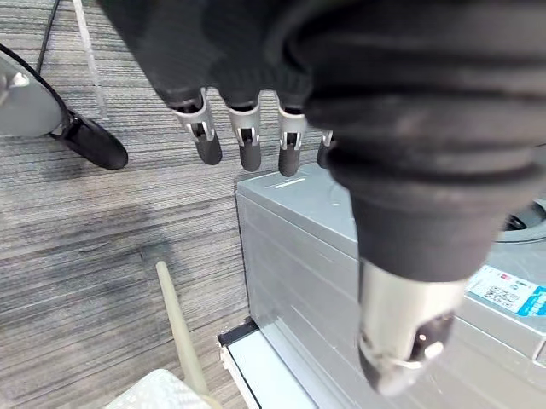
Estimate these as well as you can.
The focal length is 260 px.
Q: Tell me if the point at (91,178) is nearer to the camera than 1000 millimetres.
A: yep
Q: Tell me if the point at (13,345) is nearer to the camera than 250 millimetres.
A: nope
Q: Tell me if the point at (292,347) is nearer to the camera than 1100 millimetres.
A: yep
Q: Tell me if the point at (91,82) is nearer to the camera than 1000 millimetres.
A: yep
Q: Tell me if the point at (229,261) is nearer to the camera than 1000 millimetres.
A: yep
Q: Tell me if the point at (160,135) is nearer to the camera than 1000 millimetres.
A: yep
